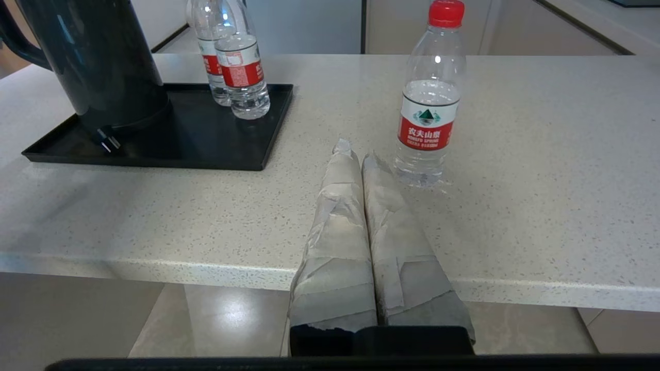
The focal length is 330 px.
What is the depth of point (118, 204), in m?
0.383
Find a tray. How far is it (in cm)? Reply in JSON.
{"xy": [202, 139], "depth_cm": 48.3}
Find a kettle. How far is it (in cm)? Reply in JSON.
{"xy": [95, 52], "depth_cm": 43.2}
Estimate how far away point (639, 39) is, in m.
0.786
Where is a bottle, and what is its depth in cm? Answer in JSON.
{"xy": [436, 61], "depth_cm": 31.1}
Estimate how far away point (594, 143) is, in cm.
45.6
